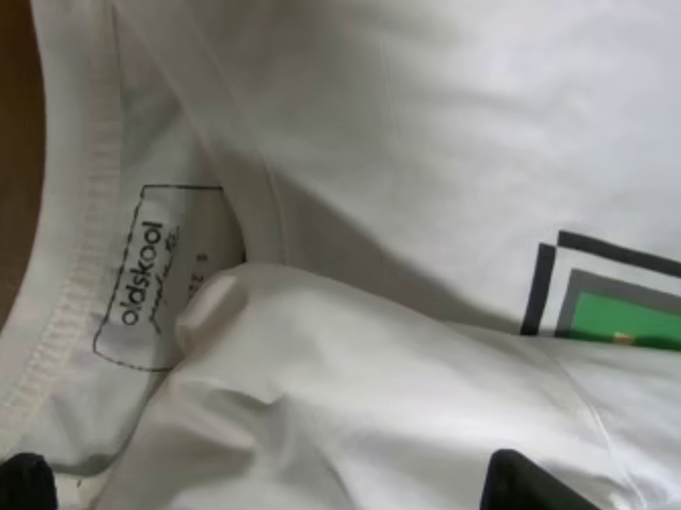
**Question:** Is the ribbed neckband seen at [57, 252] most distant from the left or right edge of the photo?
**Answer:** right

**Question:** Scanning the photo from its right edge to its left, does the centre come after or before the ribbed neckband seen at [57, 252]?
**Answer:** before

